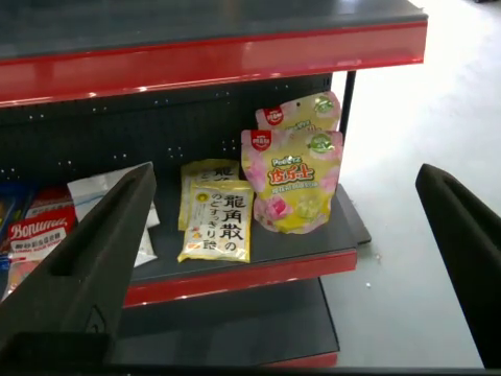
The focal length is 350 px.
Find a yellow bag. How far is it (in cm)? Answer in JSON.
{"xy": [220, 207], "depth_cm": 69.5}
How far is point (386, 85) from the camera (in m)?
1.904
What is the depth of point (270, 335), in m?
0.954
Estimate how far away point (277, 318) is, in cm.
98.4
